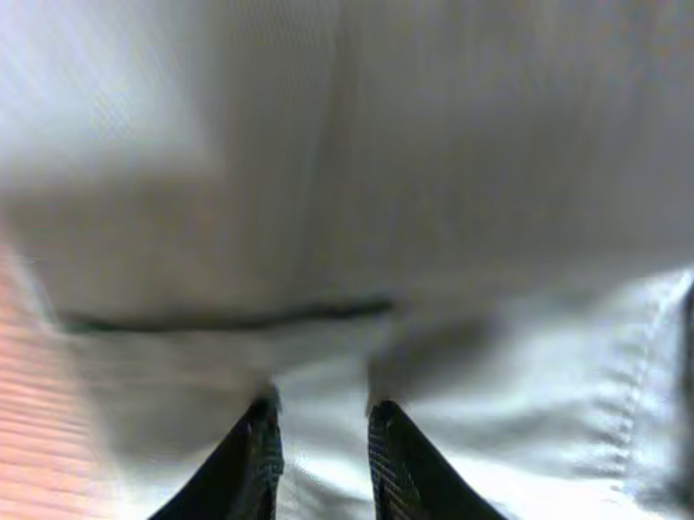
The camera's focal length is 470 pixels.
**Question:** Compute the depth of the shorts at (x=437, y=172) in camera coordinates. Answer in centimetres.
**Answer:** 10.3 centimeters

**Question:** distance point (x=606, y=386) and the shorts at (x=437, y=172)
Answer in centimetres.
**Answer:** 7.2 centimeters

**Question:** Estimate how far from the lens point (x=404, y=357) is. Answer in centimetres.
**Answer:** 11.8 centimeters

